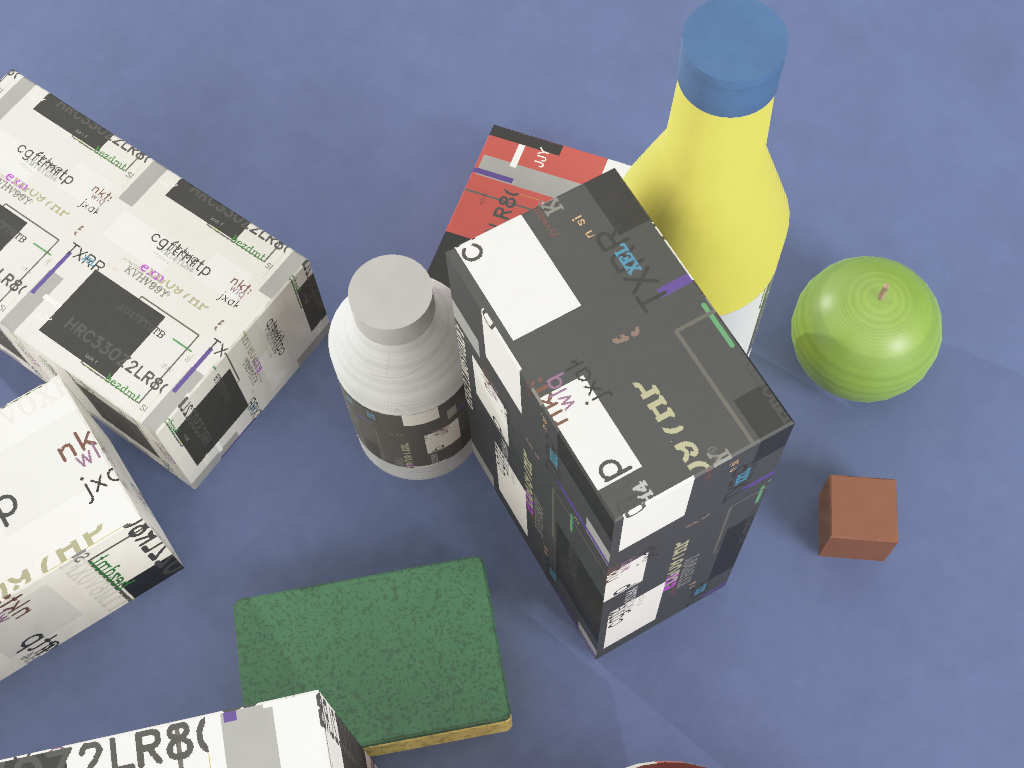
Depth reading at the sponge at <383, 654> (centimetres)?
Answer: About 52.2 cm.
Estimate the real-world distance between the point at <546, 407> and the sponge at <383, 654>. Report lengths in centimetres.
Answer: Close to 16.5 cm.
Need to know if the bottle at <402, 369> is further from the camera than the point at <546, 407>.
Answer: Yes
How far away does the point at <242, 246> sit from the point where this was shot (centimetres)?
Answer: Around 55.5 cm.
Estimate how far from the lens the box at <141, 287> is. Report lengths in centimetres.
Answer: I'd say 54.9 cm.
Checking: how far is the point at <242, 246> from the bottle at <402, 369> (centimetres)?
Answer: roughly 10.4 cm
